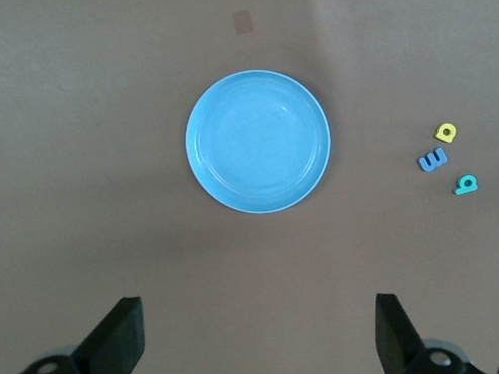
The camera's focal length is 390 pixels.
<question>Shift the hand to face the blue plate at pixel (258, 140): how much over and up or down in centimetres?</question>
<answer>3.0 cm to the left and 4.7 cm up</answer>
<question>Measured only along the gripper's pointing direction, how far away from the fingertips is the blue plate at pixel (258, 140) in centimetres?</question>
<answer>~39.8 cm</answer>
